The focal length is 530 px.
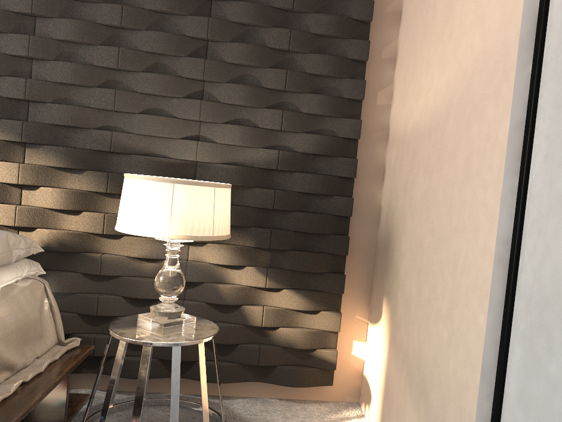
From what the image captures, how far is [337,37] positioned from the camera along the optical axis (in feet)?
8.68

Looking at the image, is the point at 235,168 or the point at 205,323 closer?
the point at 205,323

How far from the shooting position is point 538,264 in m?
1.16

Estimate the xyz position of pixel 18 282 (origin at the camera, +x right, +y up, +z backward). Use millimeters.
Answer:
(-1163, -319, -2476)

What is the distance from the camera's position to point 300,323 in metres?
2.72

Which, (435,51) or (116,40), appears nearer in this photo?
(435,51)

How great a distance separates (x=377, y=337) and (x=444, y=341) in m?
0.95

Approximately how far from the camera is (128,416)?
2481mm

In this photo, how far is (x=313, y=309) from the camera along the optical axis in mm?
2686

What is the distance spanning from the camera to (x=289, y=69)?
8.71 feet

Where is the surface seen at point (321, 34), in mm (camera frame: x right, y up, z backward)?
(206, 885, -2637)

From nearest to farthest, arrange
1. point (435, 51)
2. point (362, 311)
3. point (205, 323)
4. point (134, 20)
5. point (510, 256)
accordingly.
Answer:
point (510, 256), point (435, 51), point (205, 323), point (134, 20), point (362, 311)

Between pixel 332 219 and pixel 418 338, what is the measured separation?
95 centimetres

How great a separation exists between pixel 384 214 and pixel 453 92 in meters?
1.00

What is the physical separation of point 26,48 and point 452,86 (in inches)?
77.6

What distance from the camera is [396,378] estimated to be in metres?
2.11

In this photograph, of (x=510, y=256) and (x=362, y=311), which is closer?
(x=510, y=256)

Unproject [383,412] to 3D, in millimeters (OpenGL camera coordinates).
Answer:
(446, -882, -2267)

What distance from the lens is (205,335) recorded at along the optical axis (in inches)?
87.0

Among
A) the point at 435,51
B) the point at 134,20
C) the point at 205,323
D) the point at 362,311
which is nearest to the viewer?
the point at 435,51

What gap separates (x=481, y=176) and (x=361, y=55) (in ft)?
4.60

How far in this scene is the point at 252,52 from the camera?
260 cm

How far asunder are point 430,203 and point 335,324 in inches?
41.9
